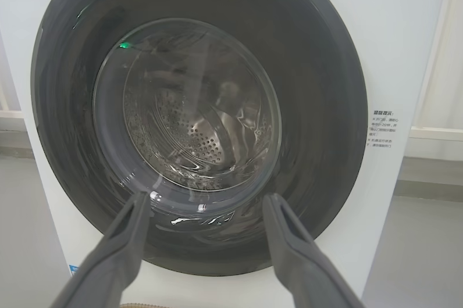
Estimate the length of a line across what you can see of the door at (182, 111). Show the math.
Real size ≈ 43.7 cm
Endpoints: (33, 111), (366, 111)
Apparent size = 366 - 33 = 333 px
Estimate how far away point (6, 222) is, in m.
0.94
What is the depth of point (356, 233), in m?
0.38
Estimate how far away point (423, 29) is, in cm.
27.3
